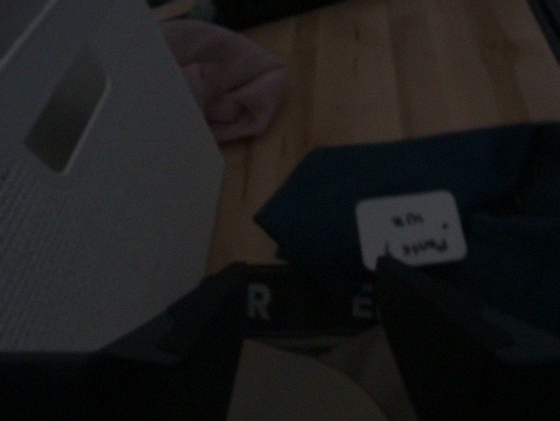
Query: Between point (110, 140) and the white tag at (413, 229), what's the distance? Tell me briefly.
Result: About 18.2 cm, straight-line.
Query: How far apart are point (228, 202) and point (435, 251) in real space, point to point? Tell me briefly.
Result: Approximately 23.5 cm.
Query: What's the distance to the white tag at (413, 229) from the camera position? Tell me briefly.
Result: That's 19.2 cm.
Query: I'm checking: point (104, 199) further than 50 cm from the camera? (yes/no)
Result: no
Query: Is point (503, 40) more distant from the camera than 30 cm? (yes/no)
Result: yes
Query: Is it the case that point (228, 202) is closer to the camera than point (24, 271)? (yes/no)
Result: no
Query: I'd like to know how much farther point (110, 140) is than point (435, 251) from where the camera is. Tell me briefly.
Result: 4.2 cm.
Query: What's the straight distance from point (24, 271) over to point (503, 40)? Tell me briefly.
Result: About 45.4 cm, straight-line.
